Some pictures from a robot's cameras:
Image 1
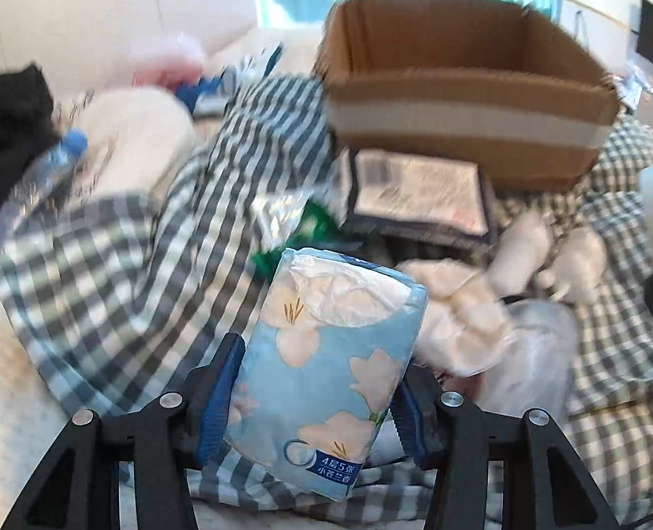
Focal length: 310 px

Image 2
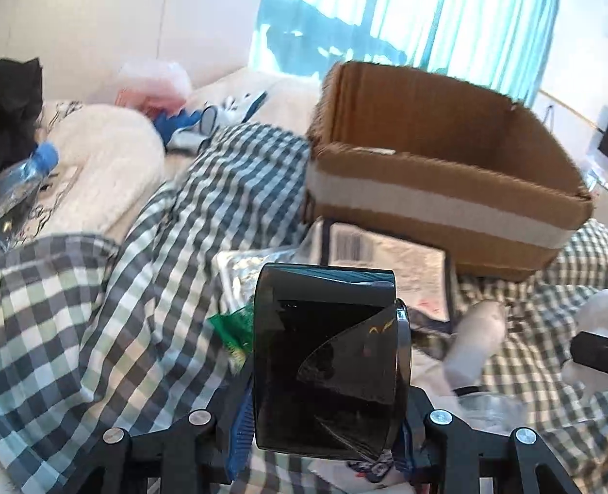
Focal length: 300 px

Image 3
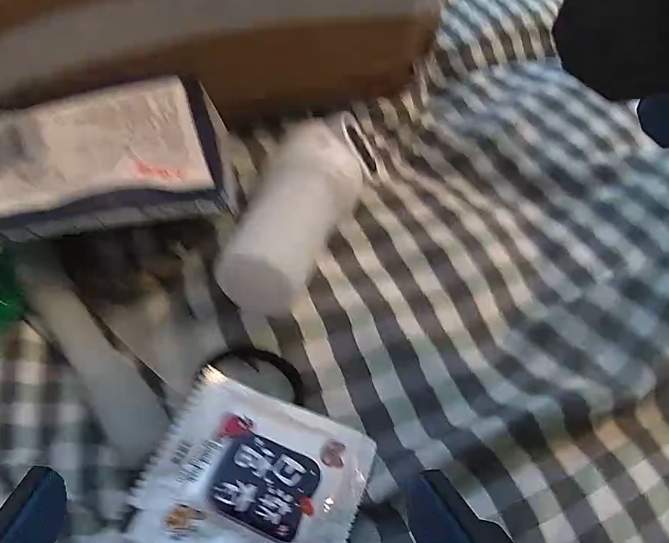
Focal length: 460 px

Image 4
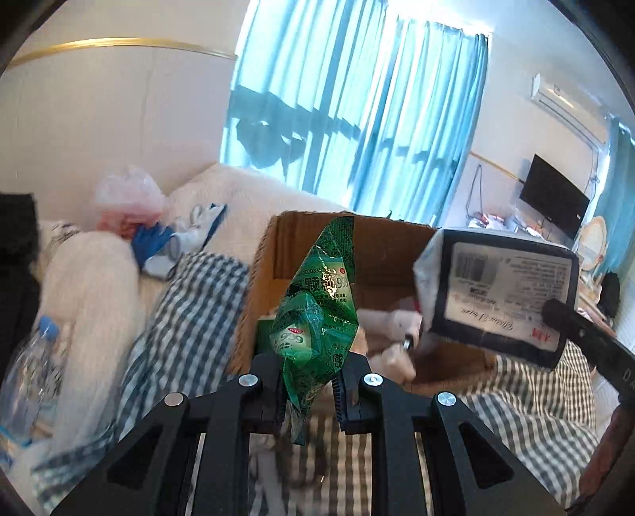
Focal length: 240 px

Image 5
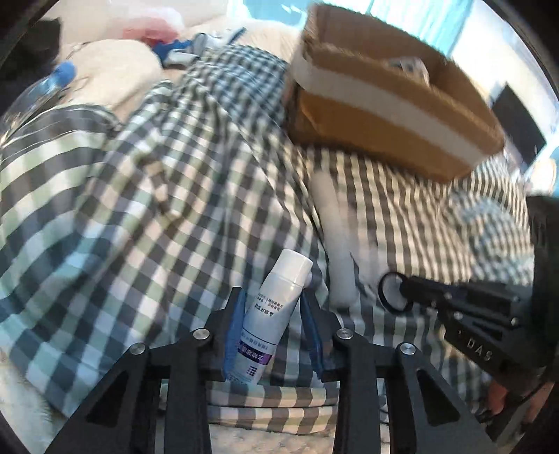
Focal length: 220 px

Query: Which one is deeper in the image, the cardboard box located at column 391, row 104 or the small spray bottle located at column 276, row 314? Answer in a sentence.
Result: The farther one is the cardboard box.
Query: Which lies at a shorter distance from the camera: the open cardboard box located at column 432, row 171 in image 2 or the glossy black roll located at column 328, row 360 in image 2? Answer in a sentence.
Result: The closer one is the glossy black roll.
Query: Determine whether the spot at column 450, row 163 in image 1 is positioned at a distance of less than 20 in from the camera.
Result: Yes.
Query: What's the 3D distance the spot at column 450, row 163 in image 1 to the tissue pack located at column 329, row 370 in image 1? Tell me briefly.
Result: Best guess: 9.3 in.
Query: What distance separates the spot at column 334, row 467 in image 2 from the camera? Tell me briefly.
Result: 5.6 in from the camera.
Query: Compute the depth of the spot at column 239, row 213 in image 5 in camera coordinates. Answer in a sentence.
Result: The camera is 6.2 in from the spot at column 239, row 213 in image 5.
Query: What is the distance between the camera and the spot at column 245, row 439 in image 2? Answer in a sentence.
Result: The depth is 2.9 in.
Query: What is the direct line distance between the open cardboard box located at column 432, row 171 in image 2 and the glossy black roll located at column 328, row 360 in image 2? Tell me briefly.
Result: About 6.5 in, straight-line.
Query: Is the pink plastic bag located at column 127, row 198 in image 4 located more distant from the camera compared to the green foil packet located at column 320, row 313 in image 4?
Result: Yes.
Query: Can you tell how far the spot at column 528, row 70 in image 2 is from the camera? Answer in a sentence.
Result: The camera is 51.7 in from the spot at column 528, row 70 in image 2.
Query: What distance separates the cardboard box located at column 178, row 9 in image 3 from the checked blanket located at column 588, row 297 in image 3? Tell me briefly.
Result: Looks like 8.1 in.
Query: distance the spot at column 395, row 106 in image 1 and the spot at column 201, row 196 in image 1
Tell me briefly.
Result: ~7.6 in
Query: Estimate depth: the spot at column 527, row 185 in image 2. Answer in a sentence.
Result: I'd estimate 7.0 in.
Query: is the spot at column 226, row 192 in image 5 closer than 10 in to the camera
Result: Yes.
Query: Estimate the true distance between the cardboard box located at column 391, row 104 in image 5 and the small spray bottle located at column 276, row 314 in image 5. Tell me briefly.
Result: Approximately 8.0 in.
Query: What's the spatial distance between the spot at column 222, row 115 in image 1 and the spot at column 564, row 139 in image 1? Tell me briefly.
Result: Looks like 19.5 in.
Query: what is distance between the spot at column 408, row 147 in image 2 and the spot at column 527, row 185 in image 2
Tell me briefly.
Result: 9.8 in or so.
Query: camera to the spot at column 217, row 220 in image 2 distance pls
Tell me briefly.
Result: About 11.0 in.
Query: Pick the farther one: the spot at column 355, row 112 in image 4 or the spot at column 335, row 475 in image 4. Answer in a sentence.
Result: My answer is the spot at column 355, row 112 in image 4.
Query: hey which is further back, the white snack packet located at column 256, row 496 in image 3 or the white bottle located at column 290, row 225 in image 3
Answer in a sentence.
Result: The farther one is the white bottle.
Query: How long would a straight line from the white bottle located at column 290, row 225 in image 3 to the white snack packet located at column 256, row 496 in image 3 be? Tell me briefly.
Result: roughly 3.8 in
